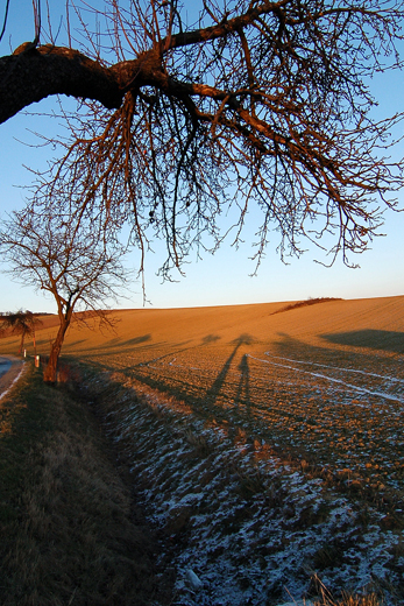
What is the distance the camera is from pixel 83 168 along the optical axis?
4752 millimetres

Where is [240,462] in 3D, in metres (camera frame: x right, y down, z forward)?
(0.73, 3.07, 8.32)

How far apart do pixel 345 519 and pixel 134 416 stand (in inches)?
376

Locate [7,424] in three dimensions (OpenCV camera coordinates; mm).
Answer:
(-4844, 3020, 10424)

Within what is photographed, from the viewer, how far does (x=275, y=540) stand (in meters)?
5.90

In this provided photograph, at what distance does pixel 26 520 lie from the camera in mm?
5880

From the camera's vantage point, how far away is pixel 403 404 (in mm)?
12485

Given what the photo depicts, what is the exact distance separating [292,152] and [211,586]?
5197 mm

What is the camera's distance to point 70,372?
88.2ft

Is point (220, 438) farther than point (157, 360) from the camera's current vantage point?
No

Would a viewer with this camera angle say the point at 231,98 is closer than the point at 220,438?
Yes

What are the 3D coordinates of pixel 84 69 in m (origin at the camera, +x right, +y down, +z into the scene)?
(-0.86, -1.71, 3.08)

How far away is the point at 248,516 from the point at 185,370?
1720 centimetres

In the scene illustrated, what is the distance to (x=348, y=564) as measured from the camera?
5.01 m

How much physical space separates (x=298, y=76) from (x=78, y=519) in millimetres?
6887

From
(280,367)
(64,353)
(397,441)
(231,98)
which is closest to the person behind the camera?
(231,98)

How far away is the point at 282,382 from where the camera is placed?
696 inches

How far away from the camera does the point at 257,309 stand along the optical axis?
68.4 m

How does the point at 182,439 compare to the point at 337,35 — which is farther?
the point at 182,439

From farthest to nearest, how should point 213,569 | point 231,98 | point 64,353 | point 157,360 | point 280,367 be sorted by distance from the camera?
1. point 64,353
2. point 157,360
3. point 280,367
4. point 213,569
5. point 231,98

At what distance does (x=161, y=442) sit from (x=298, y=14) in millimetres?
9563

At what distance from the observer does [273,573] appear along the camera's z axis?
5.30 metres

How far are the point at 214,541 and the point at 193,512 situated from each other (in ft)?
3.25
